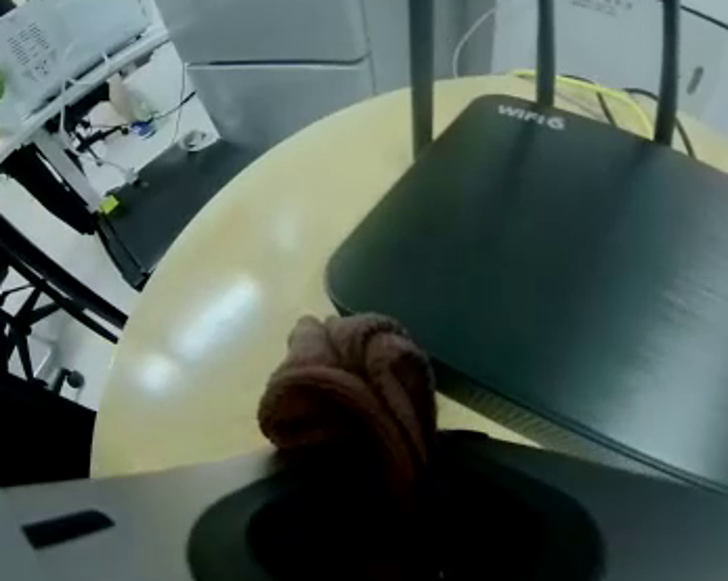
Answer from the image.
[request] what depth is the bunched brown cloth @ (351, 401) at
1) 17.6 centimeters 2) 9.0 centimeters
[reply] 2)
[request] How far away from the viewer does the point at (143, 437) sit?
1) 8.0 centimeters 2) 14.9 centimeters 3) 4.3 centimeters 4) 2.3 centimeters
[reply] 2)
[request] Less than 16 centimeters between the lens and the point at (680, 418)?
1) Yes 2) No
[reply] 1)
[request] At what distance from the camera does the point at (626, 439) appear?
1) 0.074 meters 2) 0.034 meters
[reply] 1)
